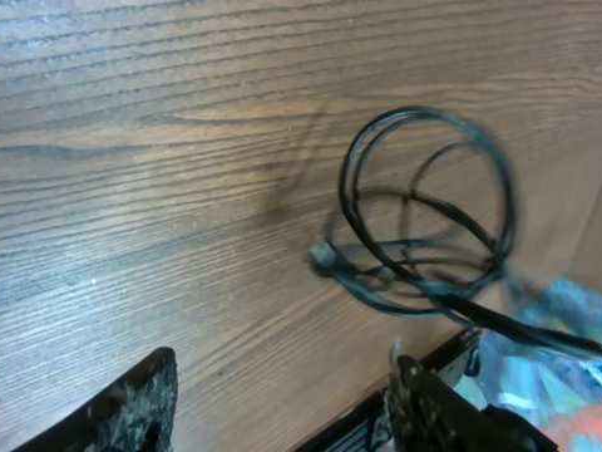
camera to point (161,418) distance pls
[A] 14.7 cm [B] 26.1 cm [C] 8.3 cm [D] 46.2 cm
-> C
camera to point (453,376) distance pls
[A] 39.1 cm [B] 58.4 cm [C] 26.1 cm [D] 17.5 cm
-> B
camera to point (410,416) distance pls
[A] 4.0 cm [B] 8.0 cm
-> B
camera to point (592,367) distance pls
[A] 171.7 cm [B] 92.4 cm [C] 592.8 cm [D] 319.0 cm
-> B
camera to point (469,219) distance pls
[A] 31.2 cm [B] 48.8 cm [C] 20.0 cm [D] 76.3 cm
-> B
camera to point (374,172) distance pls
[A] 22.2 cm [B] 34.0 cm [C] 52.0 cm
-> B
